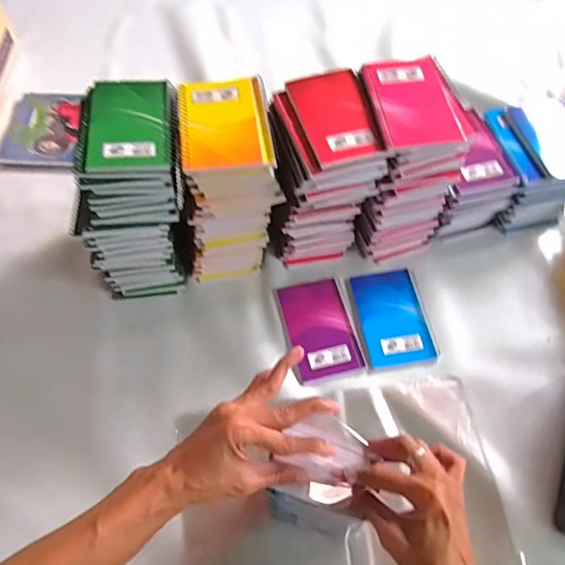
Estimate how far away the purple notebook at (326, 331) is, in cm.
62.3
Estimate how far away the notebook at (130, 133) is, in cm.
52.1
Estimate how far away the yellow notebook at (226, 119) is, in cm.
52.7
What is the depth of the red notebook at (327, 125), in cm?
53.2
